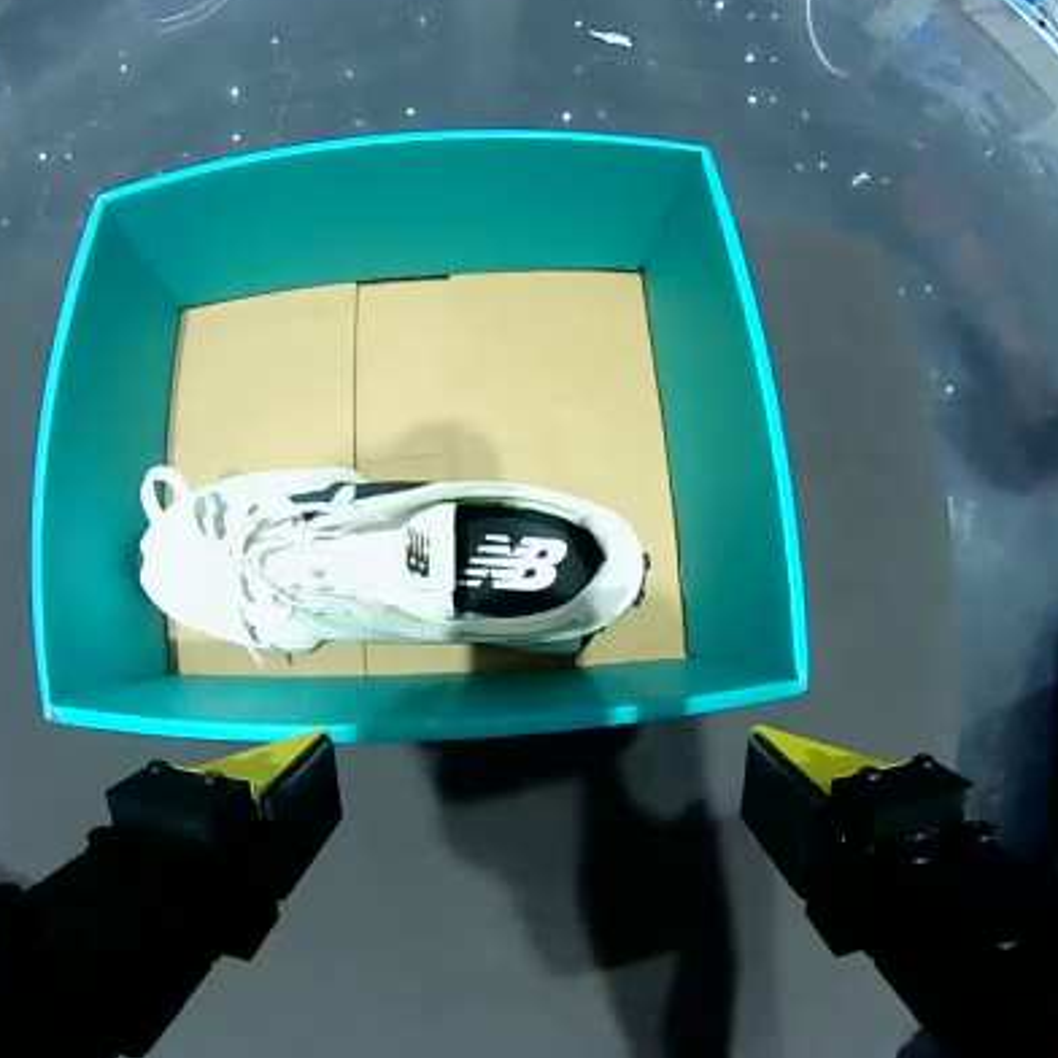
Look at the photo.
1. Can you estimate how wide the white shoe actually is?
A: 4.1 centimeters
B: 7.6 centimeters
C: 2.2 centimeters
B
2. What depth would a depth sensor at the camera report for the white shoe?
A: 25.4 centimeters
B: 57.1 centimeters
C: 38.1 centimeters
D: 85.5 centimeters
A
